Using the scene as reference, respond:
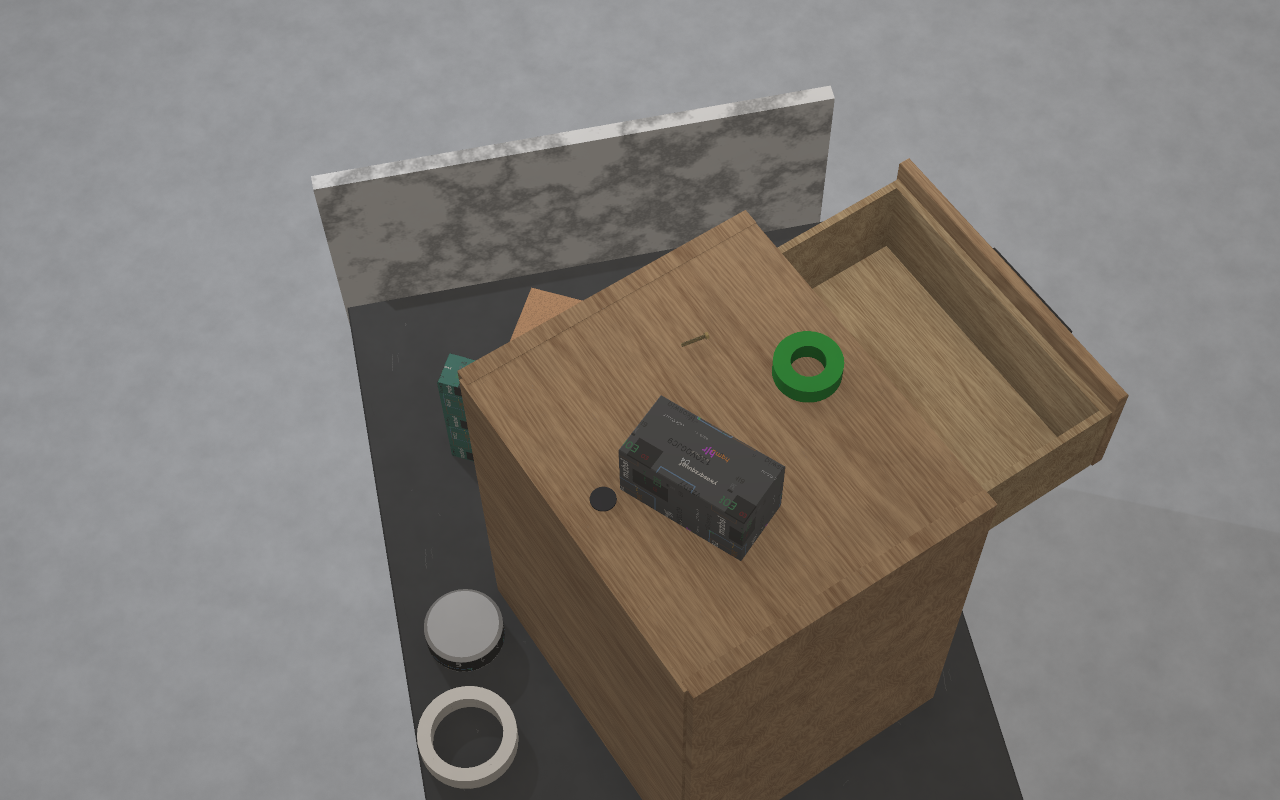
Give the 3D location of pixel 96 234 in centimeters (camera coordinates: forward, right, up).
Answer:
(321.2, -92.3, 28.1)

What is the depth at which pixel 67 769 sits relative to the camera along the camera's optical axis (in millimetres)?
2737

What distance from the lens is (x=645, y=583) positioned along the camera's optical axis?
1.59 metres

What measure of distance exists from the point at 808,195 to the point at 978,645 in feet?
2.61

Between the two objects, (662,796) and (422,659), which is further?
(422,659)

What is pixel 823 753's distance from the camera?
192.3 cm

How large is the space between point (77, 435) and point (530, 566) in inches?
55.71

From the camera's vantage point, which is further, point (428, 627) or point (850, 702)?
point (428, 627)

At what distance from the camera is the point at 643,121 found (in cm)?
224.5

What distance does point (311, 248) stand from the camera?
3192 millimetres

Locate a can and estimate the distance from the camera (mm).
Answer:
(464,630), 2022 mm

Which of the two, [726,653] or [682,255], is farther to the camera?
[682,255]

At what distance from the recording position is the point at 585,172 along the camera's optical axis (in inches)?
89.83

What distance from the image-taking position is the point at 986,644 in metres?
2.82

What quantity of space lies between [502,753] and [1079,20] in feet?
6.66

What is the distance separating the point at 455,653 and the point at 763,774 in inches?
14.50

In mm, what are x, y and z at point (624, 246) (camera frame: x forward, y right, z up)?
(2433, -20, 198)

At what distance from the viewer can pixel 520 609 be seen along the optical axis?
202.2 centimetres
